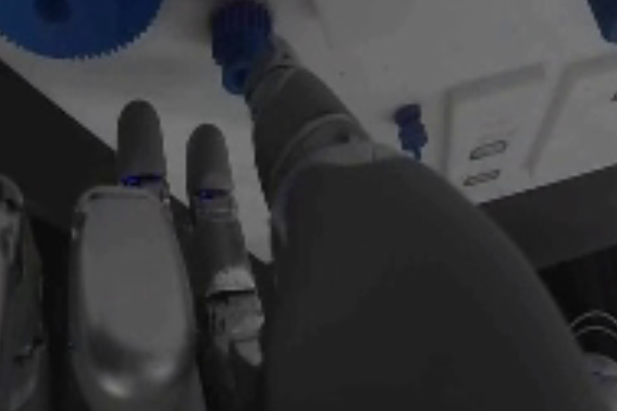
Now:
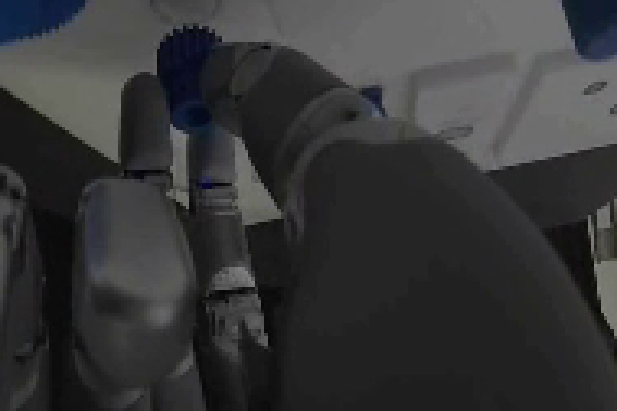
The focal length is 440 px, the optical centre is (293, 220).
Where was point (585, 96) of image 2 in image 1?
[613, 103]
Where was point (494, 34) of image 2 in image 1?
[525, 45]
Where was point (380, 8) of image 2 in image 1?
[421, 21]
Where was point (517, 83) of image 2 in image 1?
[548, 94]
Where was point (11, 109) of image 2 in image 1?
[69, 133]
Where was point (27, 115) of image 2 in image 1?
[84, 140]
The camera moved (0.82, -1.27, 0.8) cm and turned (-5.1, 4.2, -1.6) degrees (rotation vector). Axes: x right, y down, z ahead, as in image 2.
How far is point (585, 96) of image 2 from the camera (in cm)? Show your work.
Same point in image 1: (613, 103)
Lens distortion: too large to triangulate
Depth ≈ 21.2 cm
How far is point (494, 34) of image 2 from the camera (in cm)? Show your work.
Same point in image 1: (525, 45)
Lens distortion: too large to triangulate
Depth ≈ 17.1 cm
